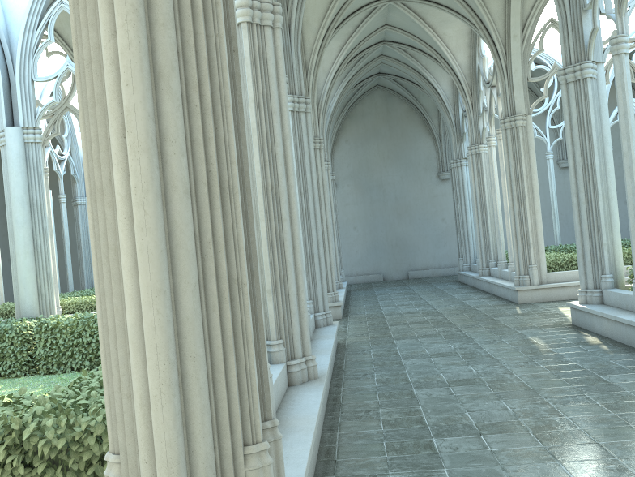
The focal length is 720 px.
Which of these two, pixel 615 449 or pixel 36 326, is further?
pixel 36 326

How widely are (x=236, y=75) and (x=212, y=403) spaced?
1.63 m

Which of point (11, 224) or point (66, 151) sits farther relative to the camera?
point (66, 151)

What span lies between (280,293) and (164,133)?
3.93 metres

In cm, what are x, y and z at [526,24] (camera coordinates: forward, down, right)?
(1567, -459, 450)

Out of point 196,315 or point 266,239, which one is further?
point 266,239

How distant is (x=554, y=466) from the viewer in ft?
16.4

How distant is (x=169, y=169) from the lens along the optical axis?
302 cm

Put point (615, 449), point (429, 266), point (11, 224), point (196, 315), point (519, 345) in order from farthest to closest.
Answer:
point (429, 266), point (11, 224), point (519, 345), point (615, 449), point (196, 315)

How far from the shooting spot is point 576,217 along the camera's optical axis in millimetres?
11432

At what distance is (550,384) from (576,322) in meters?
4.45

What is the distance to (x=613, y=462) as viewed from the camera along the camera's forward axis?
4959mm

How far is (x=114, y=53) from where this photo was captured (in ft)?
9.96

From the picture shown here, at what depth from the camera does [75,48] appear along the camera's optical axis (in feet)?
10.7

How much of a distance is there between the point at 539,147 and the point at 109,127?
89.7 feet

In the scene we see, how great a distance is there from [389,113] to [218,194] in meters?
26.3

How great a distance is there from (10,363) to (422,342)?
6332mm

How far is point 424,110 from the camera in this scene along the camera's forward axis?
28098 millimetres

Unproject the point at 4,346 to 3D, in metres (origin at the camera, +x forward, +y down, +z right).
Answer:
(10.82, 1.66, -4.80)

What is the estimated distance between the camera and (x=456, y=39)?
19.8m

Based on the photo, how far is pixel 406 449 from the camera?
223 inches

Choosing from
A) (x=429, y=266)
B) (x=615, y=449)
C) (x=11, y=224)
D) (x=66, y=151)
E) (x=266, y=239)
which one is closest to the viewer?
(x=615, y=449)

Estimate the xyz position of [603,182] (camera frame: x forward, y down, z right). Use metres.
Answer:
(11.20, -0.85, 4.37)
